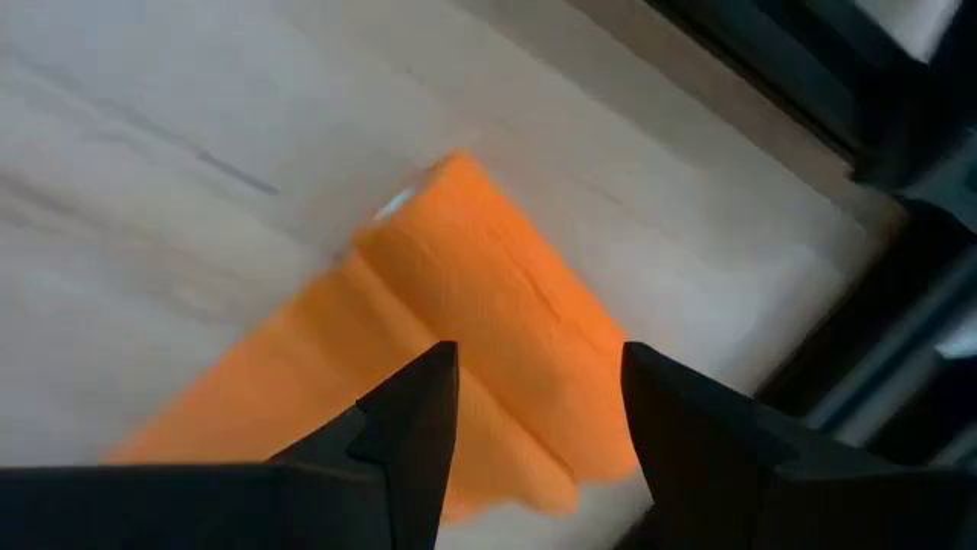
Question: Gripper pointing at the bandage at [489, 330] with under 3 centimetres of offset from its axis? Return a boolean.
Answer: true

